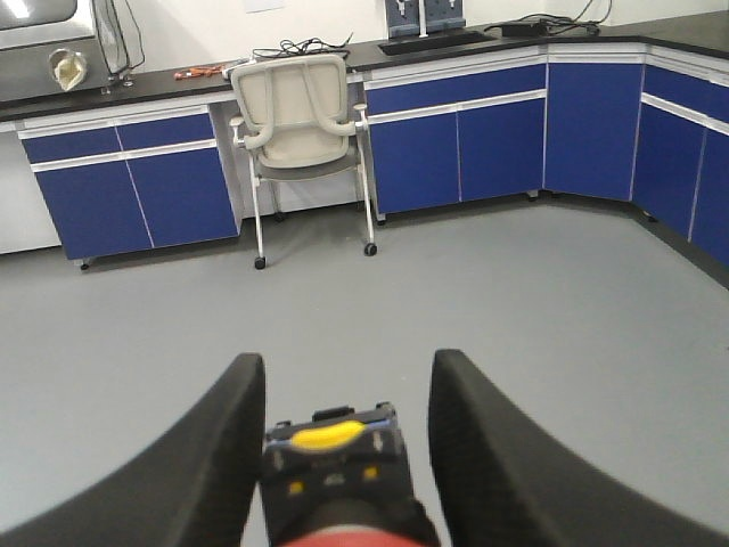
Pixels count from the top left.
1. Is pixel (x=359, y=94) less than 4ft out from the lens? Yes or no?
no
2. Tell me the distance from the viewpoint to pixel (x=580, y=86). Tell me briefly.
Approximately 8ft.
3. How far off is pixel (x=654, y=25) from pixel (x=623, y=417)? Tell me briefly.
About 6ft apart.
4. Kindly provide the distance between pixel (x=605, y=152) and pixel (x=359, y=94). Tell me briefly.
Straight line: 4ft.
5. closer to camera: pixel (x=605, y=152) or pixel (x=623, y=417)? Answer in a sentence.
That's pixel (x=623, y=417).
